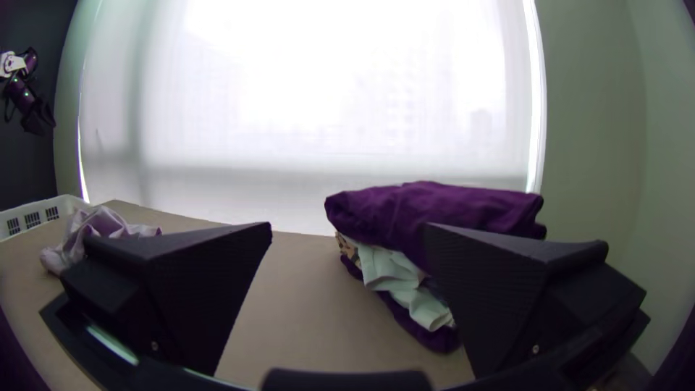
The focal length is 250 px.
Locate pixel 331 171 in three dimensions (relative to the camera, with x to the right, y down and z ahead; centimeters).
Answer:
(-4.5, 1.6, 65.6)

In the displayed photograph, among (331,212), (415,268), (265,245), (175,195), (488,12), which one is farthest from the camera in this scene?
(175,195)

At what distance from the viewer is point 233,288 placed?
0.071 metres

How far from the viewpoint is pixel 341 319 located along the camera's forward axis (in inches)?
11.40

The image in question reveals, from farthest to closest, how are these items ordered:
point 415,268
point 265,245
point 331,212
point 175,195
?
point 175,195 > point 331,212 > point 415,268 > point 265,245

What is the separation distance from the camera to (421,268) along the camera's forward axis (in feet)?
0.898

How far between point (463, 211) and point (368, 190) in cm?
18.0

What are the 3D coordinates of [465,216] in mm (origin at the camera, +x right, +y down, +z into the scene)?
(138, 59, 267)

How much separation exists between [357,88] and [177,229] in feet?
1.957

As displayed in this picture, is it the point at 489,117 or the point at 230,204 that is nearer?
the point at 489,117

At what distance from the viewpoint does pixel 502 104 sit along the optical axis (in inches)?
24.06

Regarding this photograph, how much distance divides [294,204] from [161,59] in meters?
0.691

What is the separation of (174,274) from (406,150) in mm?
631

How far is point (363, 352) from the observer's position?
228 mm

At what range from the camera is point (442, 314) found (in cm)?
24.8

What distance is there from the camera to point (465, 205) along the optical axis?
0.281 metres

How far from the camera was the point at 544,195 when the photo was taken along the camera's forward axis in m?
0.610

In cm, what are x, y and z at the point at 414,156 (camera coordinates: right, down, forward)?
(17.6, -2.5, 64.4)

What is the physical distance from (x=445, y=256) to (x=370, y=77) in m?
0.593

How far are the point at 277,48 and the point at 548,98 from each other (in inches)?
32.32

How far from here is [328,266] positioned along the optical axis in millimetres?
434

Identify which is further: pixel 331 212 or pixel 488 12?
pixel 488 12
